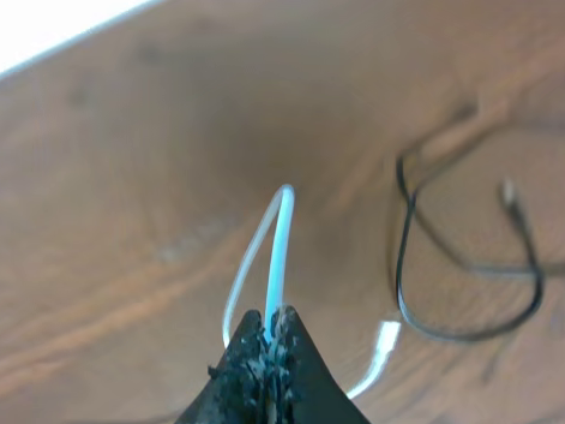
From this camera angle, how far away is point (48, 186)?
1.242 feet

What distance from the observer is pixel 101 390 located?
31.5 cm

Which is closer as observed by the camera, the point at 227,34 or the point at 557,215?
the point at 557,215

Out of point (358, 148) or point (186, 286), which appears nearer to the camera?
point (186, 286)

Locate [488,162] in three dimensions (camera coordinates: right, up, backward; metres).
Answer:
(0.189, 0.045, -0.369)

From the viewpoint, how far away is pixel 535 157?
0.37 m

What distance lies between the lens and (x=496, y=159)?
1.214 ft

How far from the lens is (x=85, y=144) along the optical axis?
39.3cm

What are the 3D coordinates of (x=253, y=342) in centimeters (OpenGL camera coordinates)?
(-0.6, -2.5, -7.5)

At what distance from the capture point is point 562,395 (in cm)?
30.5

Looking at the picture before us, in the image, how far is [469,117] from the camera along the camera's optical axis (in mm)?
385

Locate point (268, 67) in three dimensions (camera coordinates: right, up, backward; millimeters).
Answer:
(-16, 154, -415)

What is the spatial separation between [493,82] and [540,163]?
94 mm

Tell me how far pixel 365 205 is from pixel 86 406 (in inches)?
11.54

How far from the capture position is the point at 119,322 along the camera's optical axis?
0.33 metres

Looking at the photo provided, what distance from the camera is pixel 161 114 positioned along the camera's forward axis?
401mm

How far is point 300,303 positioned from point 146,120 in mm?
243

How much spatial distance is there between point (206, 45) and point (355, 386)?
37.3cm

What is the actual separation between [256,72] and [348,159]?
139mm

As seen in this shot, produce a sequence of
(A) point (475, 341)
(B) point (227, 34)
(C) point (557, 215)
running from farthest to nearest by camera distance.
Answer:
1. (B) point (227, 34)
2. (C) point (557, 215)
3. (A) point (475, 341)

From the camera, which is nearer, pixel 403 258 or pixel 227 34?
pixel 403 258

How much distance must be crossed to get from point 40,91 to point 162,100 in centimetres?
14.5

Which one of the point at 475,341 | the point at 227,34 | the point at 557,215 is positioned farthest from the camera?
the point at 227,34
